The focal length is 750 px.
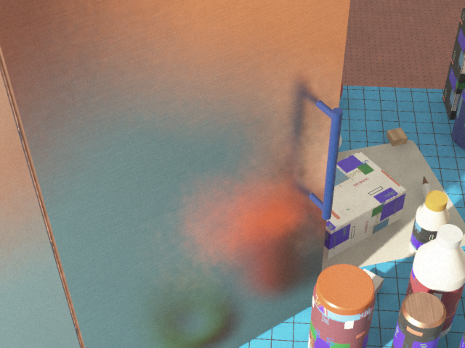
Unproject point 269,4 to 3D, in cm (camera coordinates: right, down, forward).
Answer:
(3.3, -15.1, 66.6)

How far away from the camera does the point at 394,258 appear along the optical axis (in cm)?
112.0

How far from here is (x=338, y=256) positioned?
1125 millimetres

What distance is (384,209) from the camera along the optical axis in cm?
113.0

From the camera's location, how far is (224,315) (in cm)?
94.1

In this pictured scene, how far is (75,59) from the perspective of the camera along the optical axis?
0.584 meters

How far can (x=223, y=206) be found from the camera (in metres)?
0.805

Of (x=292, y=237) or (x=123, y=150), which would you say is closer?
(x=123, y=150)

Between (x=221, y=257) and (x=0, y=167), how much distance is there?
1.037ft

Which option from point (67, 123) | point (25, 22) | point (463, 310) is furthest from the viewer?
point (463, 310)

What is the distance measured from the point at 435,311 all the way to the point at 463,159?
453 mm

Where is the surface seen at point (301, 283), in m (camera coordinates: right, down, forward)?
(0.093, 0.148, 1.005)

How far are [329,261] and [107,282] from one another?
17.42 inches

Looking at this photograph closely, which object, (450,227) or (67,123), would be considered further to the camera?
(450,227)

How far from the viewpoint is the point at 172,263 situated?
81.4 cm

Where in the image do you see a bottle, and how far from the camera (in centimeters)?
(441, 270), 92.8 centimeters

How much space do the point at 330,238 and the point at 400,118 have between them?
36.6 centimetres

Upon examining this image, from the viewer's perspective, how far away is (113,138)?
656 millimetres
